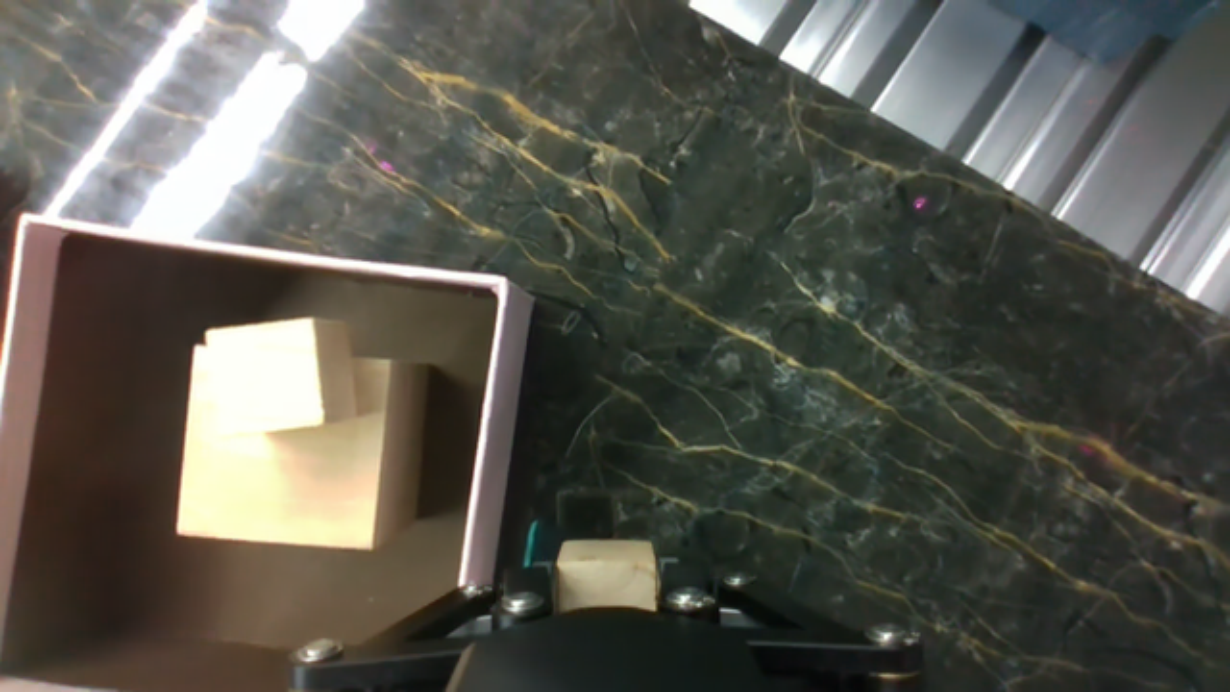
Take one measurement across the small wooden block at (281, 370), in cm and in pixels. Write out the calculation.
Actual size: about 3.0 cm
Edge pixels: (276, 321), (288, 428)
Apparent size = sqrt((288 - 276)^2 + (428 - 321)^2) = 108 px
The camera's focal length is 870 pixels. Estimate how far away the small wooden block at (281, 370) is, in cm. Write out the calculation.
Depth = focal length * actual size / apparent size = 870 * 3.0 / 108 = 24.2 cm
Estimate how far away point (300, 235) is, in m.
0.33
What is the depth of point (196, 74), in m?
0.33
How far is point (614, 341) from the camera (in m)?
0.33
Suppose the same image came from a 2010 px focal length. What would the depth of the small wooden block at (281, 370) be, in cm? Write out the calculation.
Depth = focal length * actual size / apparent size = 2010 * 3.0 / 108 = 55.8 cm
